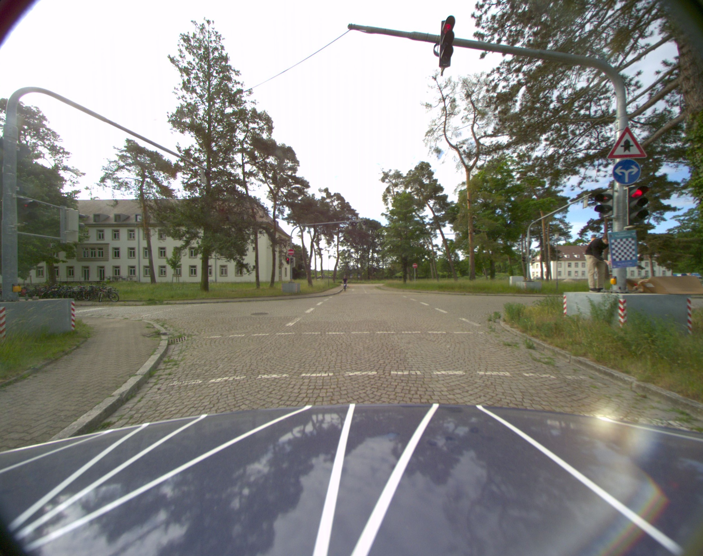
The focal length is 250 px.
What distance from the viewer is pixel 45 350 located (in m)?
5.40

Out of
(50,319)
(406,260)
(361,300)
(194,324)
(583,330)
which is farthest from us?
(406,260)

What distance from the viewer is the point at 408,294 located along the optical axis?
24376 mm

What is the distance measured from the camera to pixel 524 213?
109 ft

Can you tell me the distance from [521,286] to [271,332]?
23.8 meters

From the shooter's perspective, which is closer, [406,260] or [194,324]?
[194,324]

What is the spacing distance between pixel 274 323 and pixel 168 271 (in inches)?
1949

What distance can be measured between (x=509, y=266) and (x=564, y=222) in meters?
18.8

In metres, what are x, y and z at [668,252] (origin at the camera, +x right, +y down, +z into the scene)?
(30.45, -2.68, 23.79)

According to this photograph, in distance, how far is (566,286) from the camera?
2311cm

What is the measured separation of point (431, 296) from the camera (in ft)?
69.8

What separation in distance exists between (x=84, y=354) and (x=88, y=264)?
6114 cm

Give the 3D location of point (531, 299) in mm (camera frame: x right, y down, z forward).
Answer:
(13663, 1391, 18836)

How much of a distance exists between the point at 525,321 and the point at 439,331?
269 centimetres

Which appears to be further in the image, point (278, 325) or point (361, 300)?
point (361, 300)

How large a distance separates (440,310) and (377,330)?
6.15 metres

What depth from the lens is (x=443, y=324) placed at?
8.82 metres

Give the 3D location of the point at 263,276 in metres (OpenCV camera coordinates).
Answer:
(-16.77, -0.79, 46.42)

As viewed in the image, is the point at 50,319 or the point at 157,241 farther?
the point at 157,241

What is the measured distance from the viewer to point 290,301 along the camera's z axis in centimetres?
1786

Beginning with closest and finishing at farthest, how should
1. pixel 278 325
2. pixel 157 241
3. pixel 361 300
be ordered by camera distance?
1. pixel 278 325
2. pixel 361 300
3. pixel 157 241

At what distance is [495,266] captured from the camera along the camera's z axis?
35002 mm

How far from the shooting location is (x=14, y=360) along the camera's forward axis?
4.41 meters
